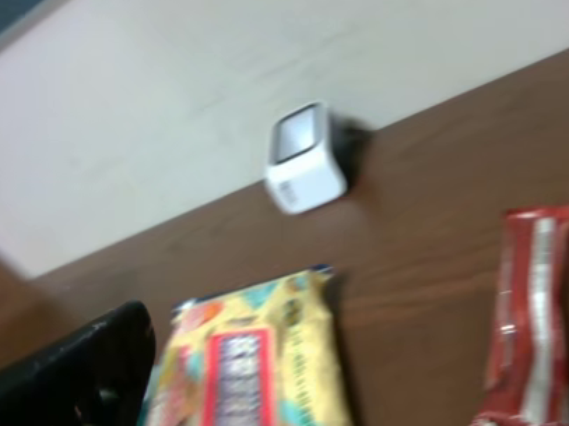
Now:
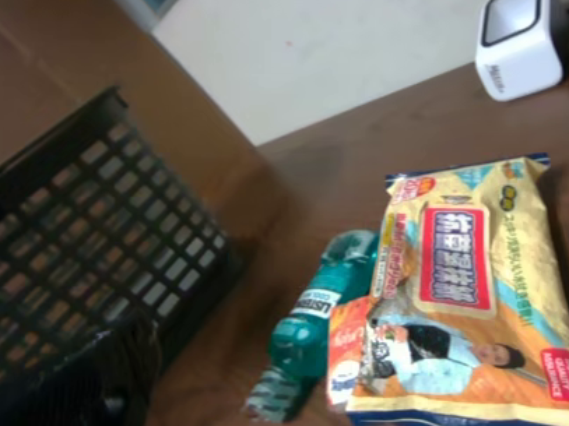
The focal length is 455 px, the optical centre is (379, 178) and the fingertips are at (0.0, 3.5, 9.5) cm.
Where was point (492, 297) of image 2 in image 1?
[276, 420]
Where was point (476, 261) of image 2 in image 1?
[260, 384]
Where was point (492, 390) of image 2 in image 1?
out of view
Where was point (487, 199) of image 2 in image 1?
[272, 316]
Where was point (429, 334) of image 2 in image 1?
out of view
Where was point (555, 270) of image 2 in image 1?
[337, 377]
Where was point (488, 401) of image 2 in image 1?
out of view
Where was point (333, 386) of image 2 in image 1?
out of view
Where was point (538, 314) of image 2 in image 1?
out of view
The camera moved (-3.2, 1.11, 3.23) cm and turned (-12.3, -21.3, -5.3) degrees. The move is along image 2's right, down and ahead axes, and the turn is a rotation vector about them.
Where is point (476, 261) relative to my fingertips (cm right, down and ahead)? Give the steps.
Same point in image 1: (260, 384)
Lens distortion: small
Corrected for the turn = (260, 384) rotated by (12.3, 21.3, 5.3) degrees = (422, 267)
Parallax in x = 422 - 476 = -54 px
Pixels from centre = 422 - 379 = 43 px
Depth = (focal length * move right - pixels from centre * move ahead) / parallax = (455 * (-3.2) - 43 * 3.23) / (-54) = (-1456 - 138.89) / (-54) = -1594.89 / (-54) = 29.5 cm
Right of the camera = (x - centre x) * depth / focal length = (476 - 379) * 29.5 / 455 = 6.3 cm
Down from the camera = (y - centre y) * depth / focal length = (261 - 178) * 29.5 / 455 = 5.4 cm
From the fingertips = (right, down, depth) - fingertips = (6.3, 5.4, 29.5) - (0.0, 3.5, 9.5) = (6.3, 1.9, 20.0) cm
Would the fingertips close on that exact spot? no
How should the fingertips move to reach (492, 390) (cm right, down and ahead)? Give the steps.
Same point in image 1: out of view, so can't triangulate
Depth: about 22.6 cm
Right of the camera = (x - centre x) * depth / focal length = (492 - 379) * 22.6 / 455 = 5.6 cm
Down from the camera = (y - centre y) * depth / focal length = (390 - 178) * 22.6 / 455 = 10.5 cm
From the fingertips = (right, down, depth) - fingertips = (5.6, 10.5, 22.6) - (0.0, 3.5, 9.5) = (5.6, 7.0, 13.1) cm
Would the fingertips close on that exact spot? no
